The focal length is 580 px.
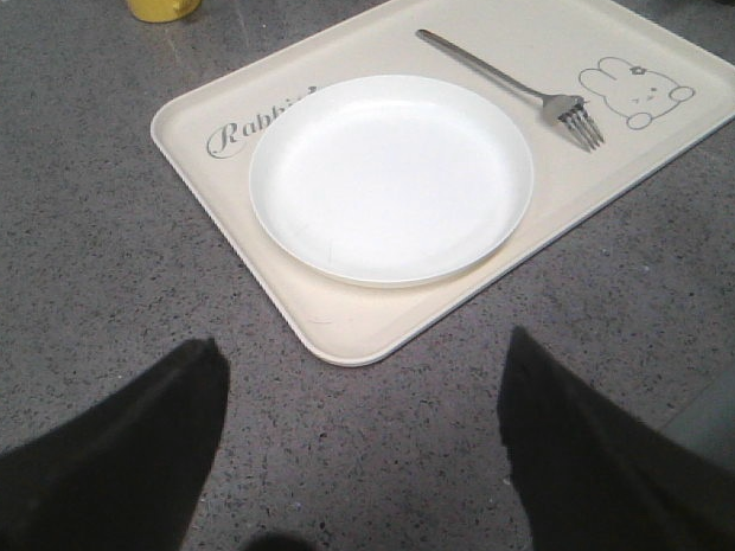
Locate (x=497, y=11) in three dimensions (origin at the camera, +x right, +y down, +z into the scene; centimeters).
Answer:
(11.2, -22.9, 49.7)

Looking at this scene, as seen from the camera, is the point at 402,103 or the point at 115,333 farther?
the point at 402,103

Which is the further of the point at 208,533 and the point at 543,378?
the point at 208,533

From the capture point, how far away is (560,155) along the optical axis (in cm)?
39.8

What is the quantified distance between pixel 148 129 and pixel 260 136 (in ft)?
0.287

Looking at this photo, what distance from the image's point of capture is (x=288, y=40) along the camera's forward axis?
49.1 cm

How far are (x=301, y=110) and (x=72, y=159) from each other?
171 millimetres

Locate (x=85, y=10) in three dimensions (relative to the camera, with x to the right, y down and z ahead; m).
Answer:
(-0.261, -0.247, 0.532)

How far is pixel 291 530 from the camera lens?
27.6cm

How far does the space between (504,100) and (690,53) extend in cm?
15.0

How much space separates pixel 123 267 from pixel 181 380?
0.969 feet

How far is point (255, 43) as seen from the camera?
49.1 cm

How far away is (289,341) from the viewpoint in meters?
0.330

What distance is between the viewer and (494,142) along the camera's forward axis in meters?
0.396

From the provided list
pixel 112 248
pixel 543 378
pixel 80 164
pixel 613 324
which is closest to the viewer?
pixel 543 378

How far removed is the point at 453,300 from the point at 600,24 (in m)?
0.302

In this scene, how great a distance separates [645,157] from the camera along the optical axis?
394 mm

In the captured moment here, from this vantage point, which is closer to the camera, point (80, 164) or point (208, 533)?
point (208, 533)

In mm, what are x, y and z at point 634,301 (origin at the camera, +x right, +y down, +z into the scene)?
(152, 15, 334)

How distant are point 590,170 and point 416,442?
220mm

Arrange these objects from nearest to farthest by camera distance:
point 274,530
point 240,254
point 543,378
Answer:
1. point 543,378
2. point 274,530
3. point 240,254

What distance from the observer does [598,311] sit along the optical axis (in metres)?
0.332

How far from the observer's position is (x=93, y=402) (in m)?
0.315
